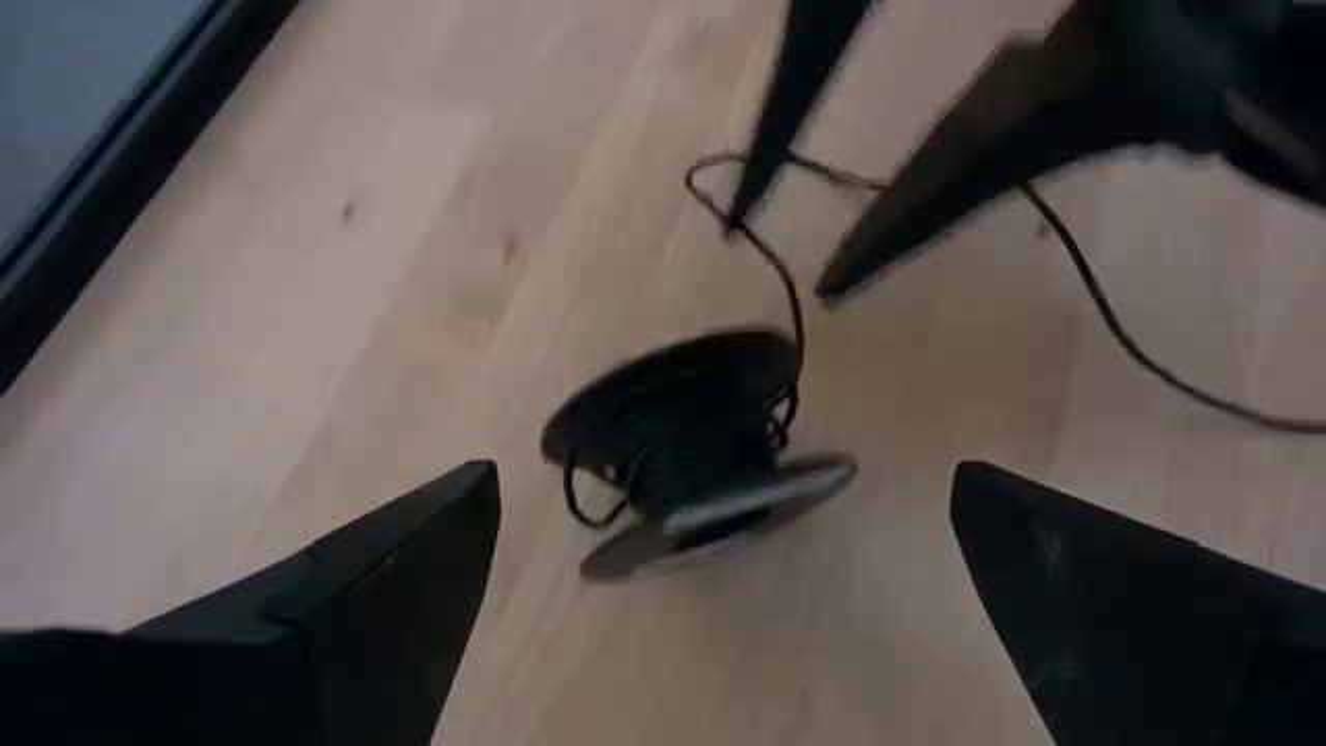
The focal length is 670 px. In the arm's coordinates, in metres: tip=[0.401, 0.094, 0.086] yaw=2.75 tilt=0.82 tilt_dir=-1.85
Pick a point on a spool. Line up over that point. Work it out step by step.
Spool: at (695, 440)
Going straight down, the gripper lands at: (744, 587)
Offset right in the image ≈ -0.008 m
Offset up in the image ≈ 0.025 m
Image right, in the arm's axes = (cos(yaw), sin(yaw)) = (cos(2.75), sin(2.75)) = (-0.924, 0.382)
Image up, in the arm's axes = (-sin(yaw), cos(yaw)) = (-0.382, -0.924)
Move = offset right · image right + offset up · image up = -0.008 · (-0.924, 0.382) + 0.025 · (-0.382, -0.924) = (-0.002, -0.026) m
Goal = tip + move = (0.401, 0.094) + (-0.002, -0.026) = (0.399, 0.068) m
Length of the move = √((-0.002)² + (-0.026)²) = 0.026 m
Lined up already (within 0.02 m)? 0.026 ≥ 0.02, so no
